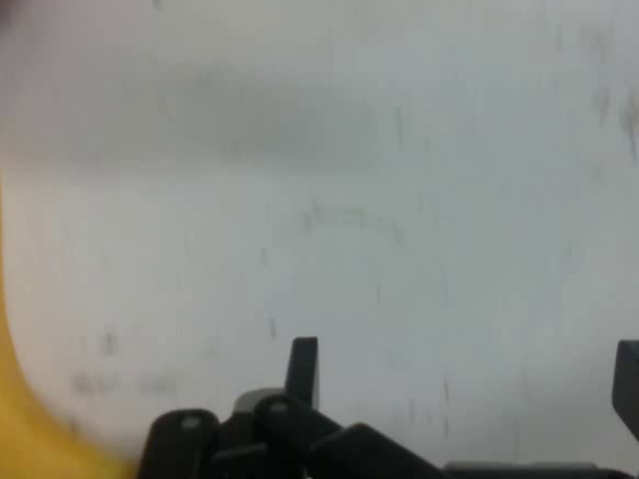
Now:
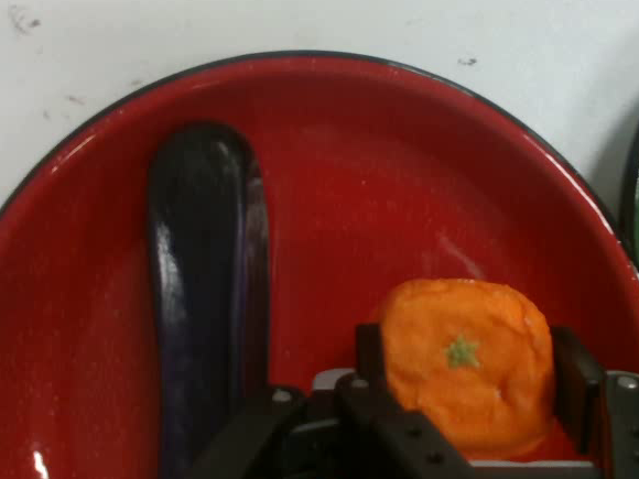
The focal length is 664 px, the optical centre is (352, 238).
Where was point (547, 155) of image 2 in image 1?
out of view
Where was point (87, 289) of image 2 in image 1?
out of view
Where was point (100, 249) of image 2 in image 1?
out of view
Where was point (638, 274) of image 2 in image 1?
out of view
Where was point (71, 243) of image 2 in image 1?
out of view
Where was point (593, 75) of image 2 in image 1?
out of view
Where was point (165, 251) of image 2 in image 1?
out of view
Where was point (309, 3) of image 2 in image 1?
out of view
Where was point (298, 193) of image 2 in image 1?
out of view
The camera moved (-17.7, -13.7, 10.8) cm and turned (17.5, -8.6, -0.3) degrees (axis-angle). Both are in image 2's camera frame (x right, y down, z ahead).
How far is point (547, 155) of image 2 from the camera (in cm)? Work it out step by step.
In image 1: out of view, so can't triangulate
Depth by eye: about 23.1 cm
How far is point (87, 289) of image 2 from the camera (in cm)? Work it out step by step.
In image 1: out of view, so can't triangulate
Depth by eye: about 25.1 cm
